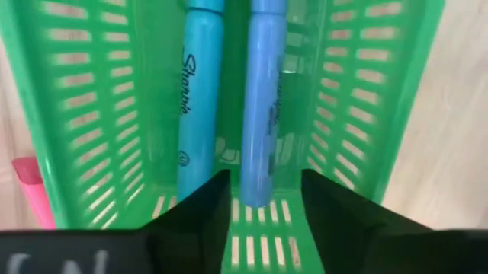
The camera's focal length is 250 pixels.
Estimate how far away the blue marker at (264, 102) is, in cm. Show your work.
Actual size: about 1.4 cm
Opposite edges: (245, 101), (277, 104)
Size in pixels = sqrt((277 - 245)^2 + (104 - 101)^2) = 32 px
Distance from the camera = focal length * actual size / size in pixels = 250 * 1.4 / 32 = 10.9 cm
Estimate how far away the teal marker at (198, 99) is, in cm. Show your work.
Actual size: about 1.5 cm
Opposite edges: (181, 99), (216, 101)
Size in pixels = sqrt((216 - 181)^2 + (101 - 99)^2) = 35 px
Distance from the camera = focal length * actual size / size in pixels = 250 * 1.5 / 35 = 10.7 cm
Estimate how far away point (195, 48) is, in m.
0.097
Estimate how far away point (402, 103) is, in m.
0.075
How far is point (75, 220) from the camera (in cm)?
8.5
